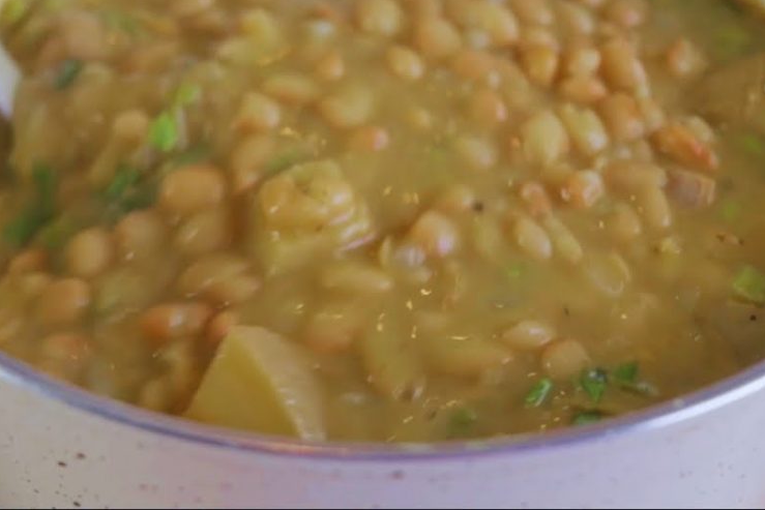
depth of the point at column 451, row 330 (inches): 15.2
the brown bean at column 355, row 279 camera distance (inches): 15.4
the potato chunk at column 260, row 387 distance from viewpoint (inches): 14.3
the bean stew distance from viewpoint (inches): 16.4
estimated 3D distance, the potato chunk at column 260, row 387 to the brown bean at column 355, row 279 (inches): 1.5
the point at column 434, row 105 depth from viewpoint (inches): 17.1
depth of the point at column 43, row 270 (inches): 16.3
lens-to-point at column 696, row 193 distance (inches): 16.5
